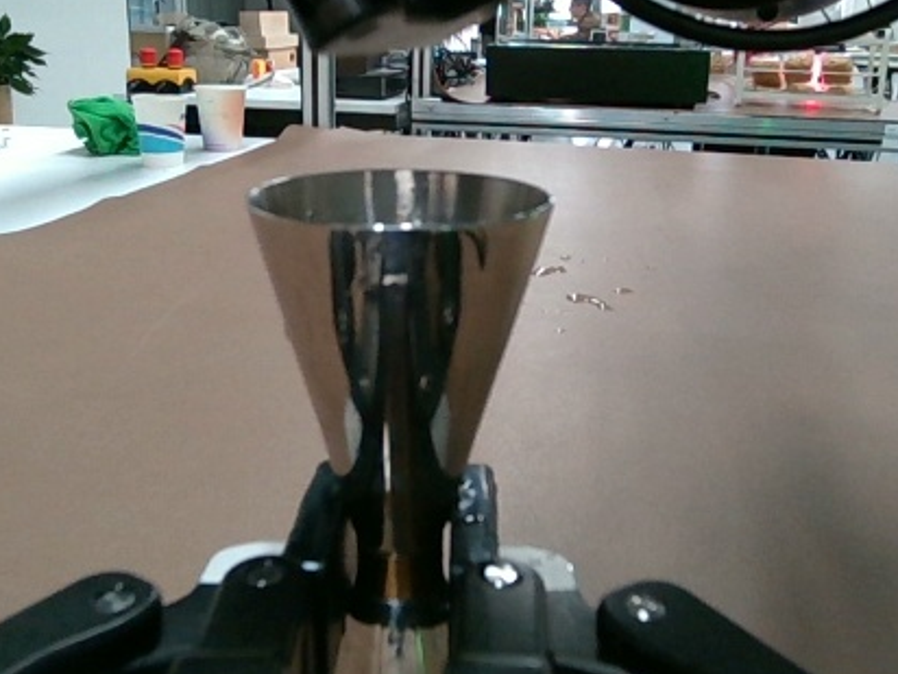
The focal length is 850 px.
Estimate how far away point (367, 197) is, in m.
0.144
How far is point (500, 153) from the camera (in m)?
1.158
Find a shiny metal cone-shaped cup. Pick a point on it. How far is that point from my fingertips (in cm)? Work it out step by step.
Where the fingertips would meet: at (402, 542), depth ~ 16.4 cm
Shiny metal cone-shaped cup: at (397, 267), depth ~ 10.9 cm
Forward = object depth - fingertip depth = 10.9 - 16.4 = -5.5 cm
Right of the fingertips ~ 0.3 cm
Down from the fingertips ~ -5.7 cm
Distance = sqrt(forward**2 + right**2 + down**2) = sqrt((-5.5)**2 + 0.3**2 + (-5.7)**2) = 7.9 cm
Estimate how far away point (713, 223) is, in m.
0.777
